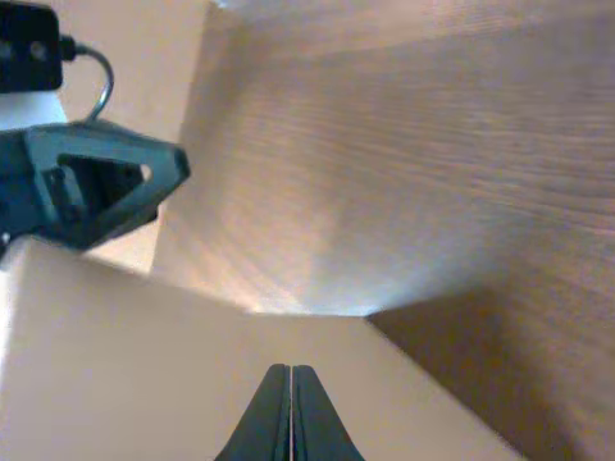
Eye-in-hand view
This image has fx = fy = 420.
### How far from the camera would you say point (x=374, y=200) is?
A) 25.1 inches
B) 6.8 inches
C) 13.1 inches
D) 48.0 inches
C

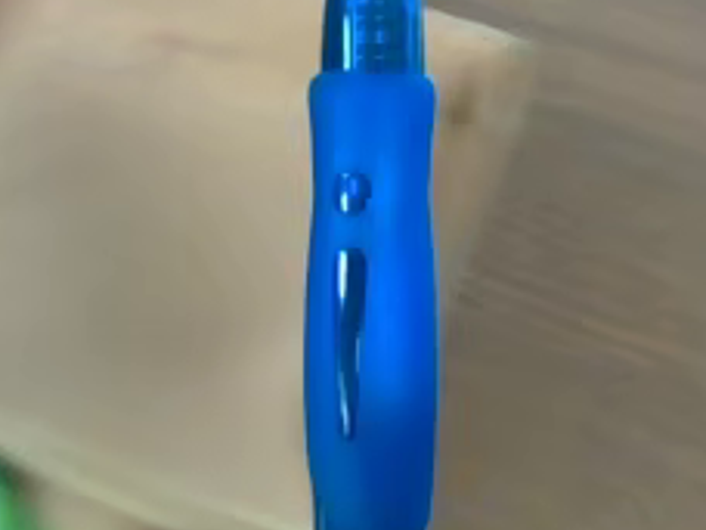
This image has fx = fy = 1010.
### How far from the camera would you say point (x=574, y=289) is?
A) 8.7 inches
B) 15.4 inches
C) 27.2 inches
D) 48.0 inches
B

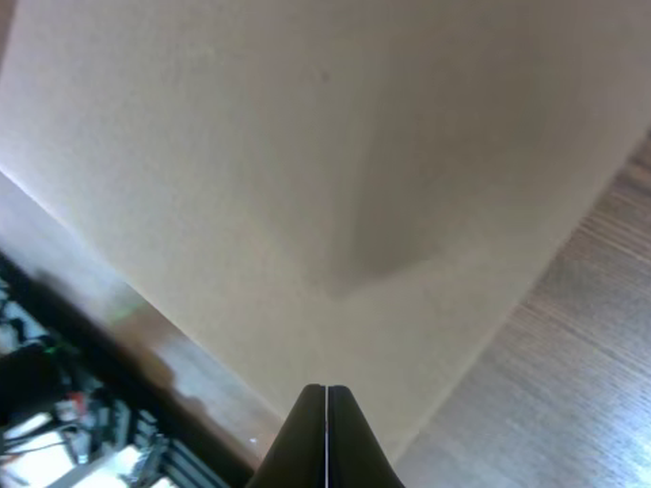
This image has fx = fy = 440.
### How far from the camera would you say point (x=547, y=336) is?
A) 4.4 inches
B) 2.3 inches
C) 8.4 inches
C

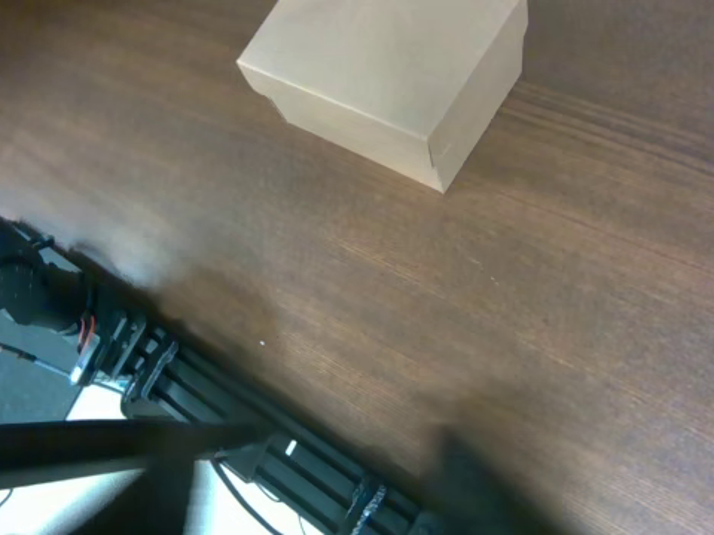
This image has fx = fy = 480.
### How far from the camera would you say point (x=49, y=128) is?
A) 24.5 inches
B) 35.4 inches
A

